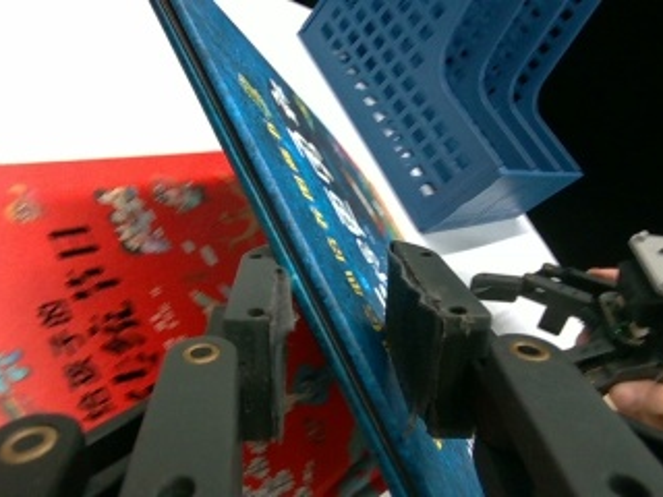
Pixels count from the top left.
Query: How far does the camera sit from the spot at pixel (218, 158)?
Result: Close to 24.6 centimetres.
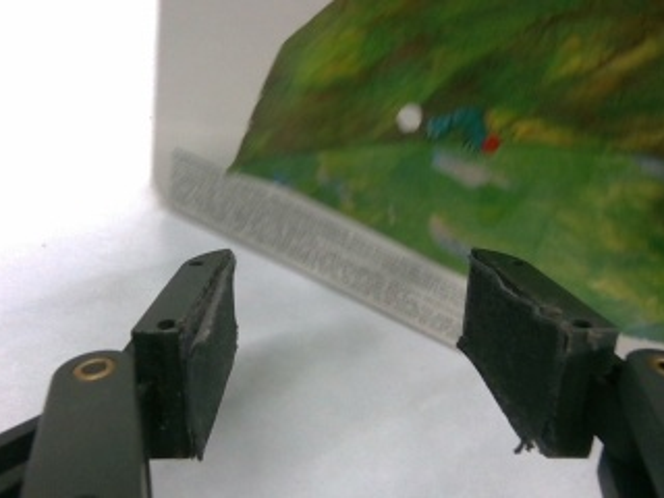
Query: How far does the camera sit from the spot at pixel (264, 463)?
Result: Close to 11.4 centimetres.
